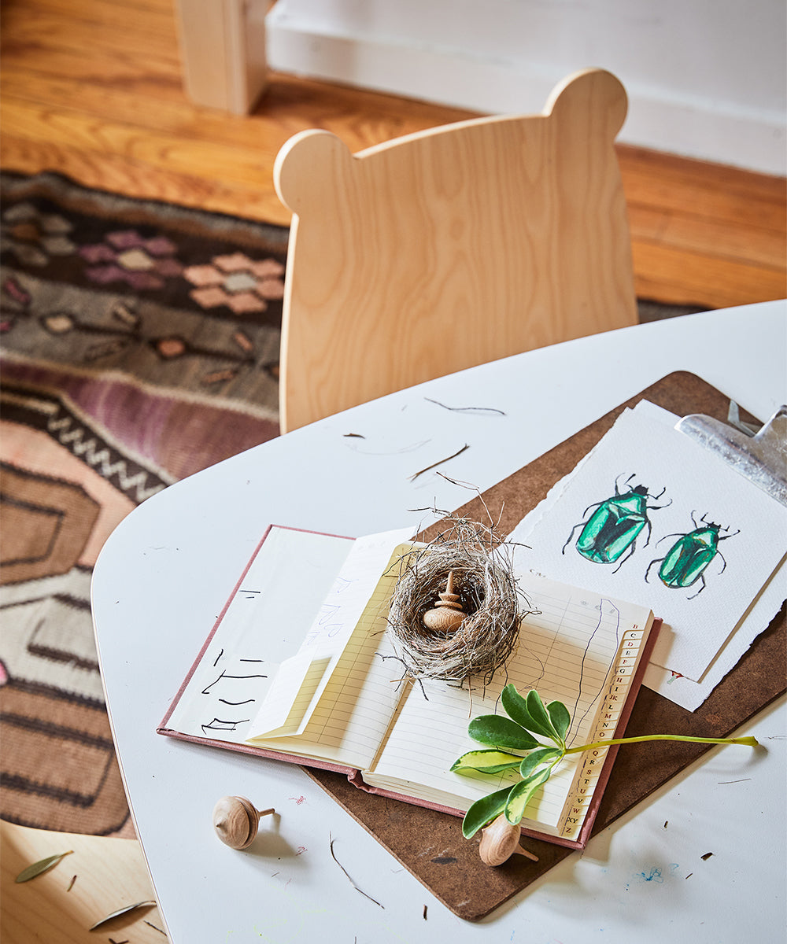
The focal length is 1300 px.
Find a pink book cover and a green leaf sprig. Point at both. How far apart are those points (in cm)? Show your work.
Pink book cover: at (390, 793), depth ≈ 73.7 cm
Green leaf sprig: at (536, 755), depth ≈ 71.3 cm
Difference across the image ≈ 8.4 cm
Depth difference = 73.7 - 71.3 = 2.4 cm
Distance = √(difference across the image² + depth difference²) = √(8.4² + 2.4²) = 8.7 cm
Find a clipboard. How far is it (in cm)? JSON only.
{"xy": [648, 716], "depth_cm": 76.8}
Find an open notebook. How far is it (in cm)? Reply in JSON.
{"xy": [362, 700], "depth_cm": 75.9}
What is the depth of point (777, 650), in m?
0.799
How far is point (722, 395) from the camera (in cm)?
93.1
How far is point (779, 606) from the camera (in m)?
0.817
